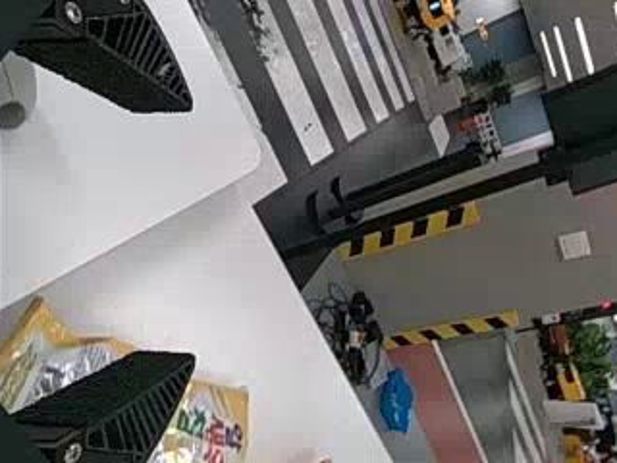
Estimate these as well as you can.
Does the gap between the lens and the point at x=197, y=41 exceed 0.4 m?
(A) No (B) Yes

B

